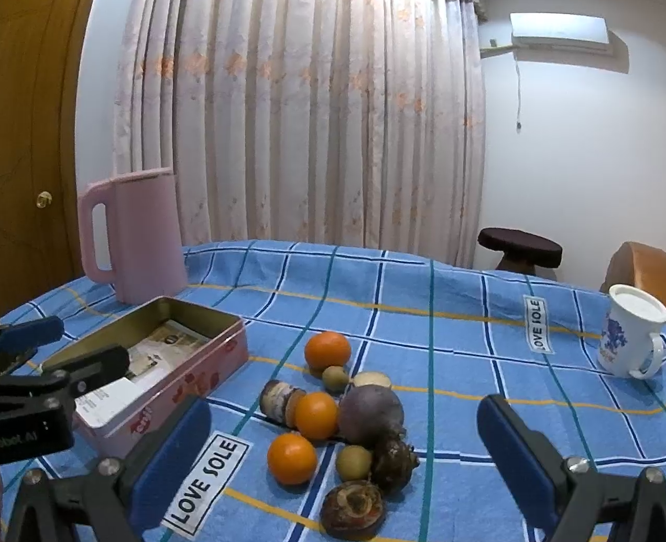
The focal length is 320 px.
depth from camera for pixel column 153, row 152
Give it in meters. It's 0.90 m away.
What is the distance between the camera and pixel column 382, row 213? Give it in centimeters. Its depth is about 173 cm.
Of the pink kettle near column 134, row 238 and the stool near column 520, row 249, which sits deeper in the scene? The more distant is the stool.
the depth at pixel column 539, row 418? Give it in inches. The camera is 9 in from pixel column 539, row 418.
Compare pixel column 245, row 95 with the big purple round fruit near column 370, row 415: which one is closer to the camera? The big purple round fruit near column 370, row 415 is closer to the camera.
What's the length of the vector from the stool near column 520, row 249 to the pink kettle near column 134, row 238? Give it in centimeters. It comes to 202 cm.
